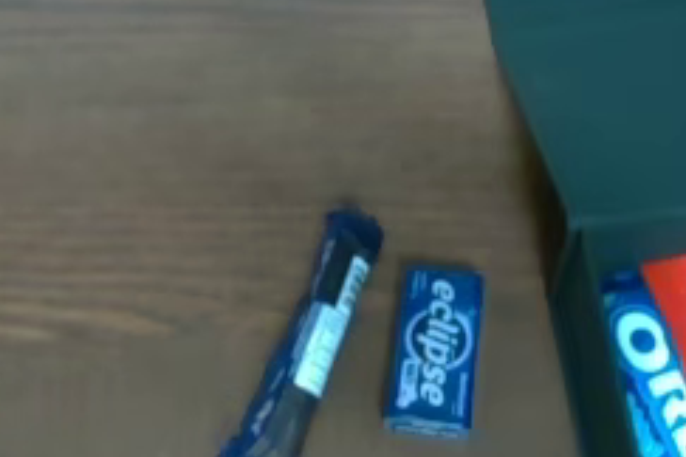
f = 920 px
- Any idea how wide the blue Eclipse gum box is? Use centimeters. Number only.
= 3.8
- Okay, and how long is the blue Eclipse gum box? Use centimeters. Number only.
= 7.9
